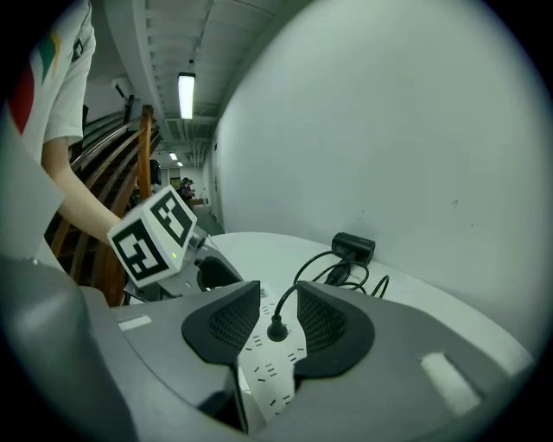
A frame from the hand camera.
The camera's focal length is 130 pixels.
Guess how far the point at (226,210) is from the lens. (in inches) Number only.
87
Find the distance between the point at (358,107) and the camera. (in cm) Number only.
30
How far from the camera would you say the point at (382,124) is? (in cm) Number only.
26
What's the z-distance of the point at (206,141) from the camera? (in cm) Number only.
360
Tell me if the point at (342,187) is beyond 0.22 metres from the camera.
yes
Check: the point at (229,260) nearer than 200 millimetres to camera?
no
